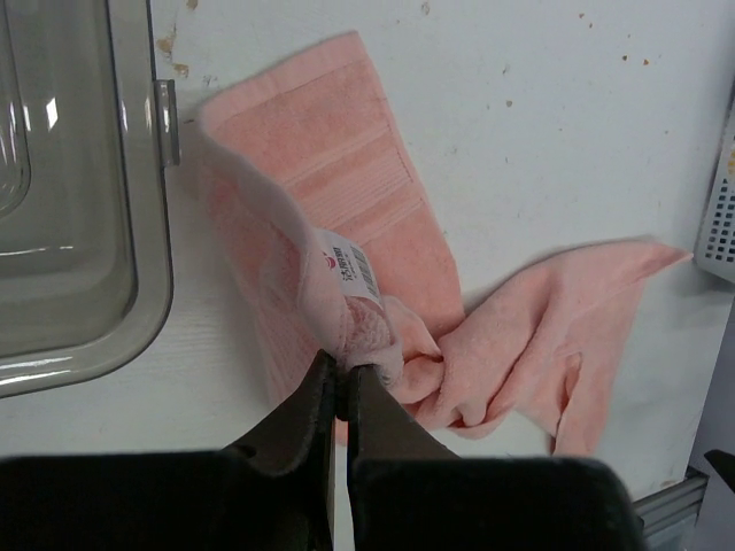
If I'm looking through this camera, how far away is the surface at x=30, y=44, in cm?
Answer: 22.3
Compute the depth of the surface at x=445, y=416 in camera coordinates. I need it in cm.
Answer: 38.3
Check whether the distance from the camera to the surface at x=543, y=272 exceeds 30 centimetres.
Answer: yes
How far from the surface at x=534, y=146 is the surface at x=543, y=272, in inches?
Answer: 4.9
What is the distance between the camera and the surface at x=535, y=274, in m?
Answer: 0.443
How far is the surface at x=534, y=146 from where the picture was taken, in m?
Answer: 0.409
